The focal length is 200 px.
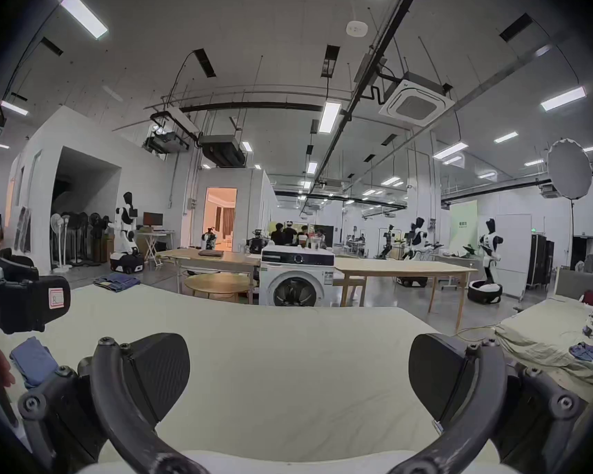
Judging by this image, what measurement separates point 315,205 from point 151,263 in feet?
20.797

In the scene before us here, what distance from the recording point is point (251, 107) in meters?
3.556

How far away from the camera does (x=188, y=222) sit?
5792mm

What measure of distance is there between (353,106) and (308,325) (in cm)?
409.2

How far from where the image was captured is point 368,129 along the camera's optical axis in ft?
21.255

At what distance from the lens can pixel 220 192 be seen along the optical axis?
6390 millimetres

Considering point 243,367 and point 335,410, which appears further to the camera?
point 243,367

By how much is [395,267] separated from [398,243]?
16.847ft

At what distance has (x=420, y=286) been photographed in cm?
369.9

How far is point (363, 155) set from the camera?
8287 mm

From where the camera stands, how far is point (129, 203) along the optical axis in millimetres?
2828

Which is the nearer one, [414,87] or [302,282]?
[302,282]

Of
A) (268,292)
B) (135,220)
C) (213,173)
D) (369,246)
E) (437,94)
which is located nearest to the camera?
(268,292)

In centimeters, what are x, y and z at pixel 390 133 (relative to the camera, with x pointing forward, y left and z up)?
(636.3, -363.6, 403.8)

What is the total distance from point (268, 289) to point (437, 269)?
67.53 inches

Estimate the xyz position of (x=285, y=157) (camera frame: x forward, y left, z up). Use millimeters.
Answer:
(8593, 499, 3702)

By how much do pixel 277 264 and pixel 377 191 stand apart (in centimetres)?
731.5

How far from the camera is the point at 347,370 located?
20.09 inches

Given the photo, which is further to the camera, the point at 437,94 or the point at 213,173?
the point at 213,173

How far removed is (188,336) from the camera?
603 millimetres

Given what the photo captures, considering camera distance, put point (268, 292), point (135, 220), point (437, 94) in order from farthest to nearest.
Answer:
point (135, 220) → point (437, 94) → point (268, 292)

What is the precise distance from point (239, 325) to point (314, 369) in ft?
1.326

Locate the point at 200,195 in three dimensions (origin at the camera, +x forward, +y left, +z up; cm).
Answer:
(614.2, 329.5, 143.9)
